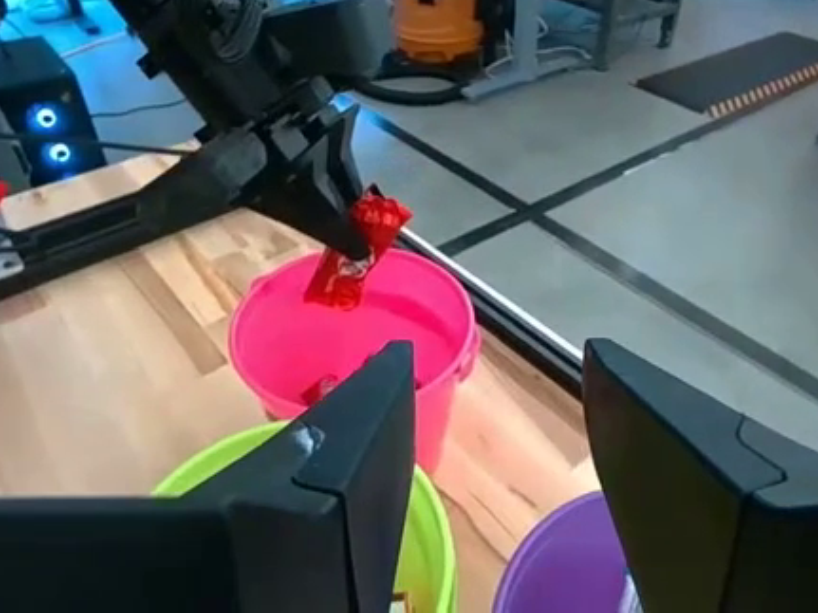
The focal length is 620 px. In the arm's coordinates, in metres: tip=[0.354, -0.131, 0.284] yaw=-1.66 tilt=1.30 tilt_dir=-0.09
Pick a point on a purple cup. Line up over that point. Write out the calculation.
Purple cup: pixel (566, 572)
Going straight down, the gripper lands: below the image
Error right in the image ≈ 0.041 m
Error up in the image ≈ 0.079 m
Image right, in the arm's axes = (cos(yaw), sin(yaw)) = (cos(-1.66), sin(-1.66)) = (-0.089, -0.996)
Image up, in the arm's axes = (-sin(yaw), cos(yaw)) = (0.996, -0.089)
Move = error right * image right + error up * image up = 0.041 * (-0.089, -0.996) + 0.079 * (0.996, -0.089) = (0.075, -0.048) m
Target = tip + move = (0.354, -0.131) + (0.075, -0.048) = (0.429, -0.179) m
Distance to move = sqrt(0.075^2 + (-0.048)^2) = 0.089 m
Lined up to begin with (within 0.02 m)? 0.089 >= 0.02, so no
